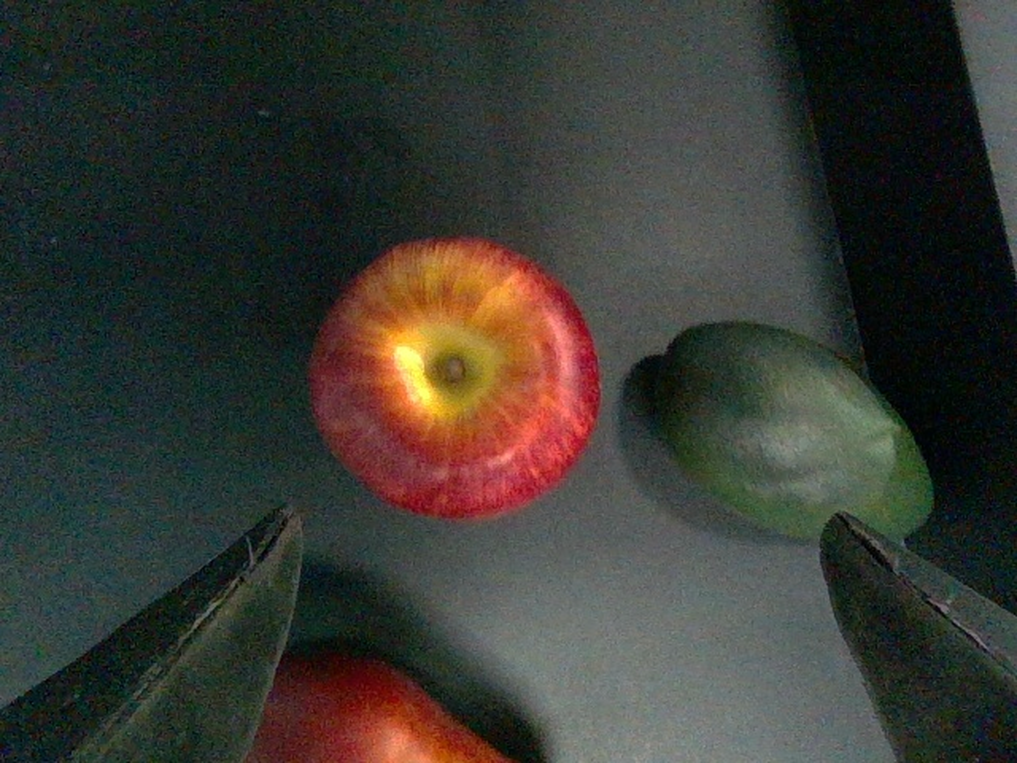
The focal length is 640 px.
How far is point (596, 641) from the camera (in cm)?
21.7
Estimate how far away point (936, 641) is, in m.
0.076
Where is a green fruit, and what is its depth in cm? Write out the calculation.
Pixel: (787, 426)
Edges: (674, 340), (906, 536)
Apparent size = √((906 − 674)² + (536 − 340)²) = 304 px
Actual size ≈ 9.1 cm
Distance = focal length × actual size ÷ apparent size = 640 × 9.1 ÷ 304 = 19.2 cm
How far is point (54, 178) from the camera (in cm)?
22.0
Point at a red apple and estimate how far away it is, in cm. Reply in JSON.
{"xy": [455, 375], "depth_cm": 15.7}
